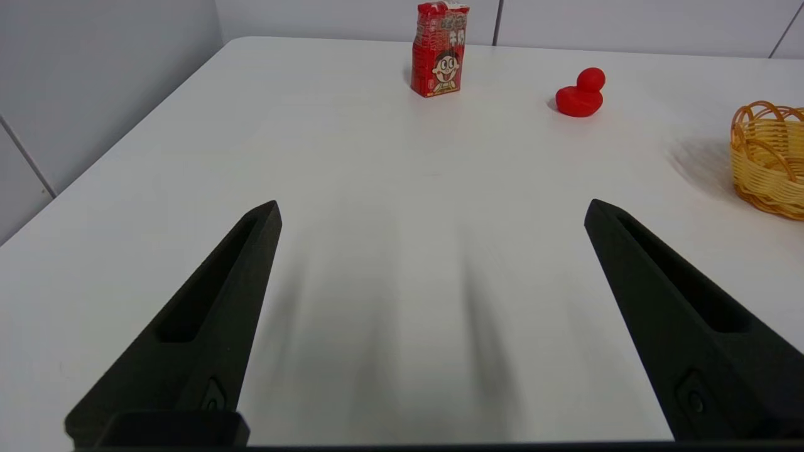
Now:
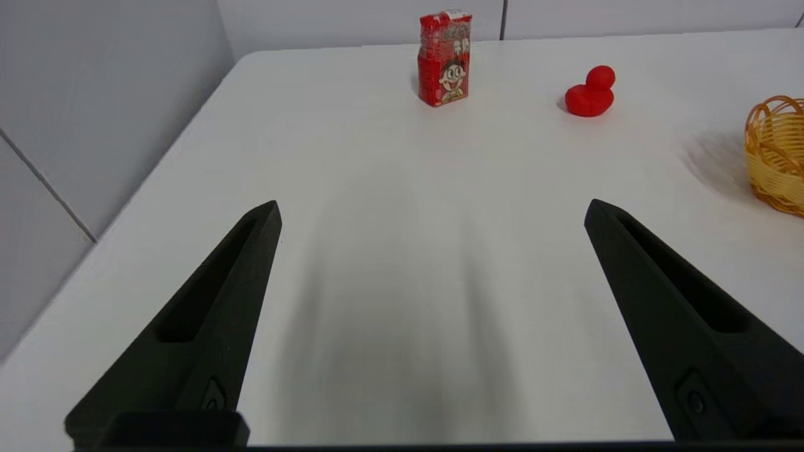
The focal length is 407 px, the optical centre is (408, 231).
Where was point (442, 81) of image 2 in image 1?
[435, 71]
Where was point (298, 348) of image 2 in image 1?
[273, 315]
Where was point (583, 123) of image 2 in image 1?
[574, 123]
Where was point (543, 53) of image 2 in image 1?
[533, 59]
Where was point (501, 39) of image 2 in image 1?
[494, 44]
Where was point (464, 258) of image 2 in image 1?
[453, 237]
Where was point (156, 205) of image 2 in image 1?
[128, 170]
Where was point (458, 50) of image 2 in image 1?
[454, 41]
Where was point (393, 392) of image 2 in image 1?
[375, 363]
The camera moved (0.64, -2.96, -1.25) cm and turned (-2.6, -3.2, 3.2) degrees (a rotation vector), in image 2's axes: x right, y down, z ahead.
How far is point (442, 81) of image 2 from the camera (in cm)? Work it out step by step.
In image 1: (435, 71)
Lens distortion: small
Corrected for the turn = (435, 71) rotated by (2.6, 3.2, -3.2) degrees = (449, 47)
Parallax in y = 47 - 81 = -34 px
Pixels from centre = 47 - 231 = -184 px
Depth = (focal length * move down - pixels from centre * move ahead) / parallax = (407 * (-2.96) - (-184) * (-1.25)) / (-34) = (-1204.72 - 230) / (-34) = -1434.72 / (-34) = 42.2 cm
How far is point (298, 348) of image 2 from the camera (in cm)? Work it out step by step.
In image 1: (273, 315)
Lens distortion: small
Corrected for the turn = (273, 315) rotated by (2.6, 3.2, -3.2) degrees = (303, 301)
Parallax in y = 301 - 348 = -47 px
Pixels from centre = 301 - 231 = 70 px
Depth = (focal length * move down - pixels from centre * move ahead) / parallax = (407 * (-2.96) - 70 * (-1.25)) / (-47) = (-1204.72 - (-87.5)) / (-47) = -1117.22 / (-47) = 23.8 cm
